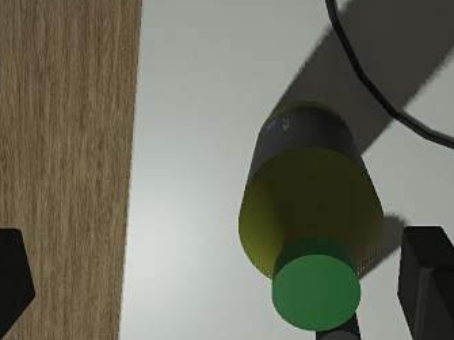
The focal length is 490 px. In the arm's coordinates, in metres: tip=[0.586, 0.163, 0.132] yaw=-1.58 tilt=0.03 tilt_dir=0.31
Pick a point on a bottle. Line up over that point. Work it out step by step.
Bottle: pixel (311, 216)
Spot straight below the gripper: (259, 105)
Offset right in the image: about 0.028 m
Offset up in the image: about -0.012 m
Image right, in the arm's axes = (cos(yaw), sin(yaw)) = (cos(-1.58), sin(-1.58)) = (-0.009, -1.000)
Image up, in the arm's axes = (-sin(yaw), cos(yaw)) = (1.000, -0.009)
Move = offset right * image right + offset up * image up = 0.028 * (-0.009, -1.000) + (-0.012) * (1.000, -0.009) = (-0.012, -0.028) m
Target = tip + move = (0.586, 0.163) + (-0.012, -0.028) = (0.574, 0.135) m
Distance to move = sqrt((-0.012)^2 + (-0.028)^2) = 0.030 m
Lined up already (within 0.02 m)? 0.030 >= 0.02, so no
